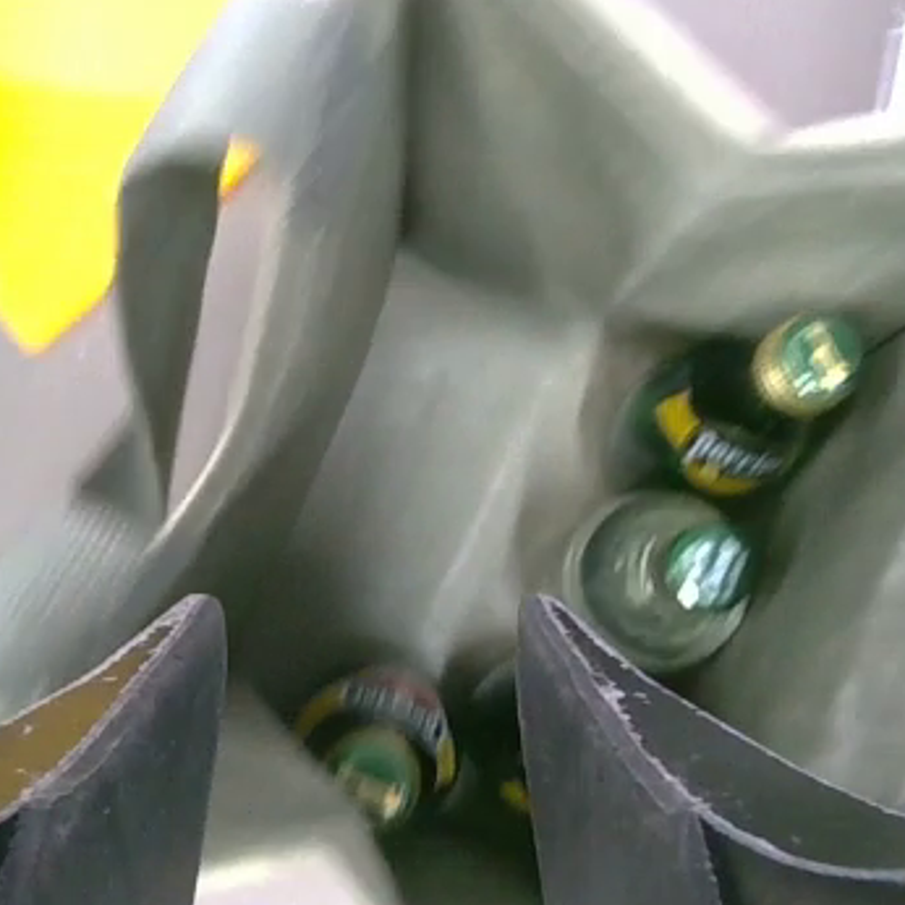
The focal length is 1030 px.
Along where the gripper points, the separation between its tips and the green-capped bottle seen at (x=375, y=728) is 0.054 m.
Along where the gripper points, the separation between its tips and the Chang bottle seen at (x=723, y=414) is 0.161 m.
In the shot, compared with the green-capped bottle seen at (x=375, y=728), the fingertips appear higher.
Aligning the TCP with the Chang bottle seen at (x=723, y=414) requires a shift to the right.
